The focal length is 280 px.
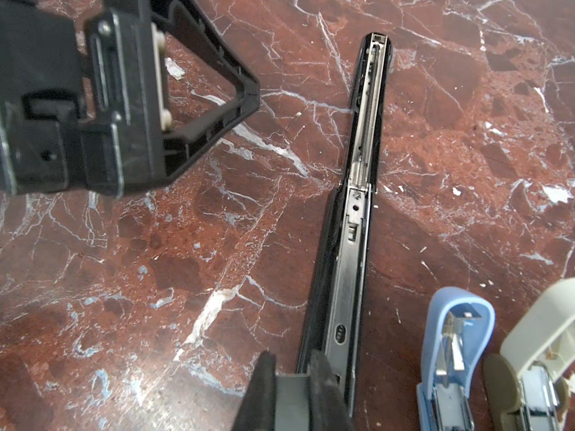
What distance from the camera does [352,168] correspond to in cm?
19.2

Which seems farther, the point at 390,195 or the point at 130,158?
the point at 390,195

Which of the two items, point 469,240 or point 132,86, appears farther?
point 469,240

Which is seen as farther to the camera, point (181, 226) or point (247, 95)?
point (181, 226)

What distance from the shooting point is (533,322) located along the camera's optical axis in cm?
13.9

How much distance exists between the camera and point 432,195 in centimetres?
21.3

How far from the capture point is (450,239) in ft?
0.661

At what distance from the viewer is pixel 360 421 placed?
0.535 feet

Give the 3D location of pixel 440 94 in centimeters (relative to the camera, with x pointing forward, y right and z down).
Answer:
(24.8, 13.8, -10.2)

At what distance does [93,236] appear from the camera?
0.199m

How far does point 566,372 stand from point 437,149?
157 millimetres

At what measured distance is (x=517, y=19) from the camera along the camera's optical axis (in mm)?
285

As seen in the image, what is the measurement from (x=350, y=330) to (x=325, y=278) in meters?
0.035

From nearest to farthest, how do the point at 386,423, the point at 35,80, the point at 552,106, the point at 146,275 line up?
1. the point at 35,80
2. the point at 386,423
3. the point at 146,275
4. the point at 552,106

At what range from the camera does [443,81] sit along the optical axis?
10.00 inches

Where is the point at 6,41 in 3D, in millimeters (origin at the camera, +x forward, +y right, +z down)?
(68, -70, -41)

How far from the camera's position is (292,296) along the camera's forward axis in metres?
0.186

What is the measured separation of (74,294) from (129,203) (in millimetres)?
64

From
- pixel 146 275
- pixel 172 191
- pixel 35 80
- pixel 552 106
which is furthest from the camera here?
pixel 552 106

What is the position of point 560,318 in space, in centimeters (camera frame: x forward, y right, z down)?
(12.5, 12.1, 4.3)

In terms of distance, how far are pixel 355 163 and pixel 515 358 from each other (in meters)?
0.135

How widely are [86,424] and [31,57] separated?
179 mm

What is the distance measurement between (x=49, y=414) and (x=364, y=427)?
178 millimetres
